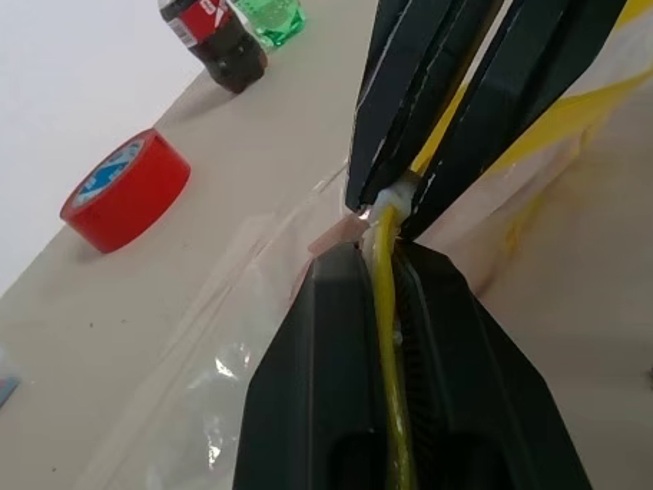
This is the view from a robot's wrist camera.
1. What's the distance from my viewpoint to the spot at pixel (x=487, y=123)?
about 3.4 in
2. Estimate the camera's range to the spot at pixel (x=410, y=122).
about 3.5 in
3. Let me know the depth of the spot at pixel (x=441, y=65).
about 3.5 in
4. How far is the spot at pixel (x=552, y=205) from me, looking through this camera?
about 7.9 in
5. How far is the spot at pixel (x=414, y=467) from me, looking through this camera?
about 2.7 in
